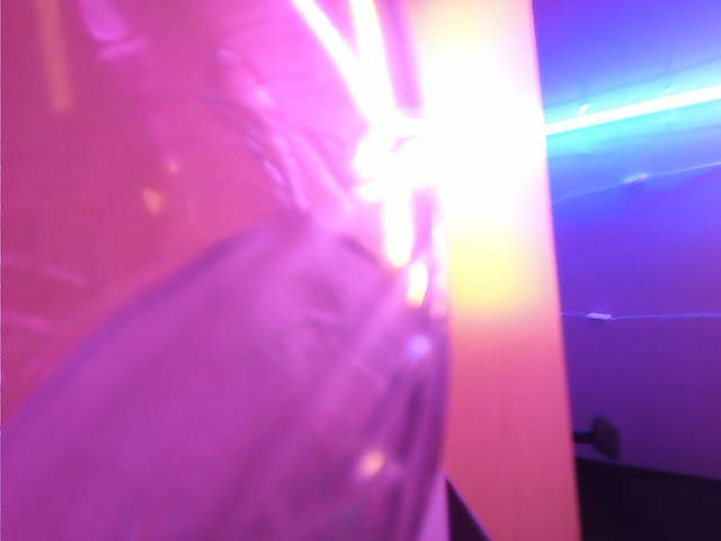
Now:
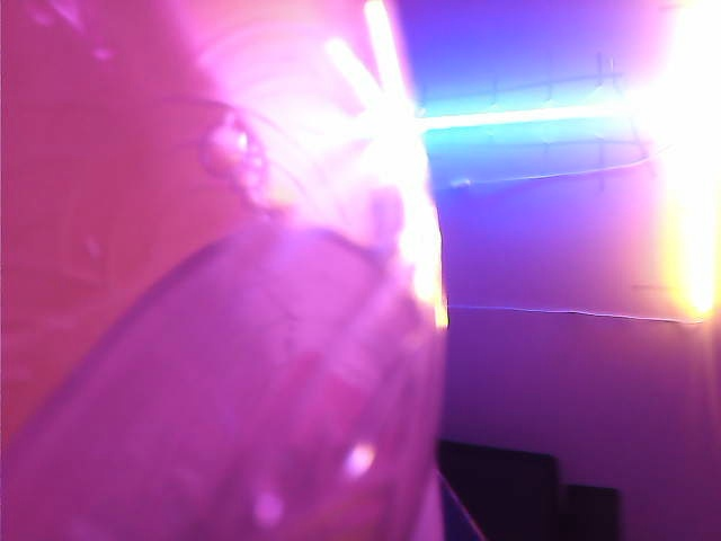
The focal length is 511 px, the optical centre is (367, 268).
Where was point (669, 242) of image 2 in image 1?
out of view
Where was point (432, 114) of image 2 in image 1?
[596, 109]
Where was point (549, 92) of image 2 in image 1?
out of view
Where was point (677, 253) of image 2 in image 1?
out of view
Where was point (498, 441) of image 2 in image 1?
[705, 469]
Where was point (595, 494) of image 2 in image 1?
out of view
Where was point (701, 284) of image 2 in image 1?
out of view
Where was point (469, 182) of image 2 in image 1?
[644, 176]
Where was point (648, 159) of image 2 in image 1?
out of view
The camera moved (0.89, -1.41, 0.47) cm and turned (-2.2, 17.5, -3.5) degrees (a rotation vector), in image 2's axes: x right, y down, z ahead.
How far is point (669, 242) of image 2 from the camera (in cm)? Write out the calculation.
In image 1: out of view, so can't triangulate
Estimated depth ≈ 154.3 cm
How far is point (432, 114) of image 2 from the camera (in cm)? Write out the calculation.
In image 1: (596, 109)
Lens distortion: small
Without the rotation = (596, 109) rotated by (2.2, -17.5, 3.5) degrees = (437, 110)
Parallax in x = 437 - 432 = 5 px, too small to triangulate
Estimated depth ≈ 171.4 cm
